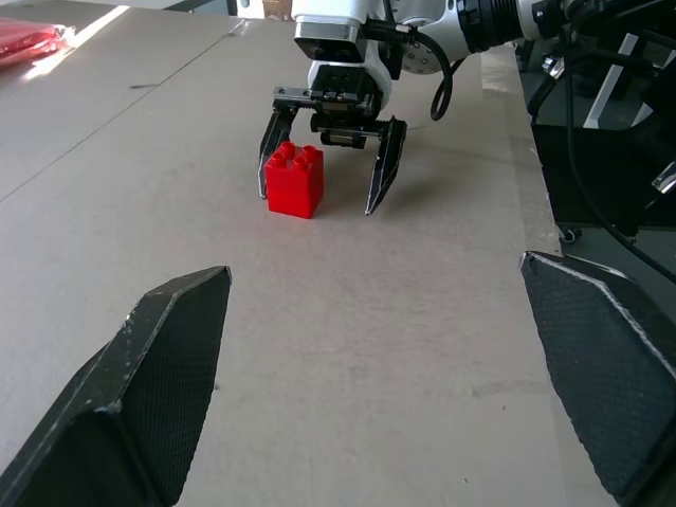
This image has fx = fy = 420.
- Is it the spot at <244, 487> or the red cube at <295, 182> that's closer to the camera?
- the spot at <244, 487>
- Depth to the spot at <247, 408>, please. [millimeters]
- 186 mm
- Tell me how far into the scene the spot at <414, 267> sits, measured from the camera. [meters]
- 0.254 m
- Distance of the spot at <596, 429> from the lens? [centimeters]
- 7.3 cm
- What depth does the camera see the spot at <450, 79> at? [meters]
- 0.318 m
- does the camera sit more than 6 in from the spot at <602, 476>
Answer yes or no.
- no
